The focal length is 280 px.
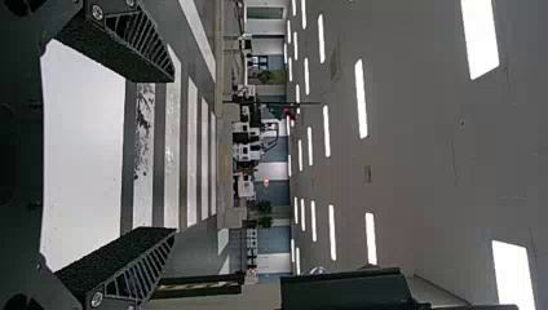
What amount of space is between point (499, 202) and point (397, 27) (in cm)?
232.6

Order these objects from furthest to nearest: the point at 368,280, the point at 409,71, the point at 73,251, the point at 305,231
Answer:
the point at 305,231 > the point at 409,71 > the point at 368,280 > the point at 73,251

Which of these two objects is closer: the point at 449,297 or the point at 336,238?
the point at 449,297

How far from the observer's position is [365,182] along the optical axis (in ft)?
14.613

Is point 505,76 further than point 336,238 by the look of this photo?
No

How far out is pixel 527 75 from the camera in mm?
1658

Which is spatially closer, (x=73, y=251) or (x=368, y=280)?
(x=73, y=251)

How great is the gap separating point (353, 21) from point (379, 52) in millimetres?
1412

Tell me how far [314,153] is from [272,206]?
20.318 feet

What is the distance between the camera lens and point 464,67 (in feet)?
7.161

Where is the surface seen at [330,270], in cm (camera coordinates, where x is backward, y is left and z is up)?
(-674.0, -124.6, -281.8)

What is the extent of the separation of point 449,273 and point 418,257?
1.659 ft

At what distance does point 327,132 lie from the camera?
21.995 feet

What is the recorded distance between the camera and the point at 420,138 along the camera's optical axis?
2.836 meters

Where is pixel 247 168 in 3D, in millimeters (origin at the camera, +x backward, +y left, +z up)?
(-10291, 1131, -541)

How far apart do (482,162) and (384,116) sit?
1760 millimetres

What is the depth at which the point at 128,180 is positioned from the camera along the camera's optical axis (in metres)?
2.268

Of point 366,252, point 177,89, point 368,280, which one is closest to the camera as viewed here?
point 368,280

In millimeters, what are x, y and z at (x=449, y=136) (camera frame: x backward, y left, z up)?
(-2390, -1462, 150)

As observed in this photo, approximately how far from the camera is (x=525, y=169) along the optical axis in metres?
1.686

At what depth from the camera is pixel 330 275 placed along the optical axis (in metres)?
1.609

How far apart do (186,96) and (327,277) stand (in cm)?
333.1

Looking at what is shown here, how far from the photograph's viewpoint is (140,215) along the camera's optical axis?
2.456 metres
